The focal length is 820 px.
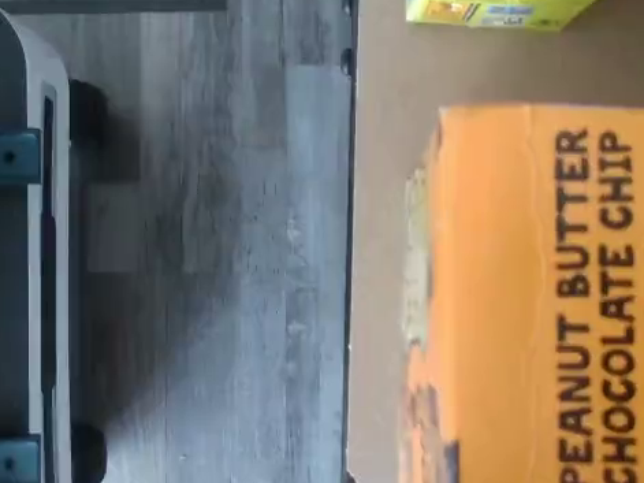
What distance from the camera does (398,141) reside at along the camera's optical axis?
25.9cm

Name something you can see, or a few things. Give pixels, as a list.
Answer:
- orange box (596,327)

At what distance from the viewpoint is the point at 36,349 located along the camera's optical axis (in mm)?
680

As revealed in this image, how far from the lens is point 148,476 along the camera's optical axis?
99.8cm

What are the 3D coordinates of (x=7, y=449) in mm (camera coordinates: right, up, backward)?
(-240, -159, -647)

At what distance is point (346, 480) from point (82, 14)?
868 millimetres

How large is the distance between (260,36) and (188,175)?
18.8 cm

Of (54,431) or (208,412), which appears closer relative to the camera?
(54,431)

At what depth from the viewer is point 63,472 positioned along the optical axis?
29.15 inches

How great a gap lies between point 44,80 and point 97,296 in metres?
0.367

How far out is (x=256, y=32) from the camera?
0.992 metres

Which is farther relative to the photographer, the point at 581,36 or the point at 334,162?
the point at 334,162

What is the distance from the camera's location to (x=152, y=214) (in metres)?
0.999

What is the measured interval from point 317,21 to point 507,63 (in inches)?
30.08

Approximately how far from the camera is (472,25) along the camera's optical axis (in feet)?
0.828

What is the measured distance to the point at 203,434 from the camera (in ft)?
3.261

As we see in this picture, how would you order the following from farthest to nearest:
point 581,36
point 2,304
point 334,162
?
point 334,162 → point 2,304 → point 581,36

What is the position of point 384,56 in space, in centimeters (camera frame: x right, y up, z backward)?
(2.0, 5.8, -25.9)
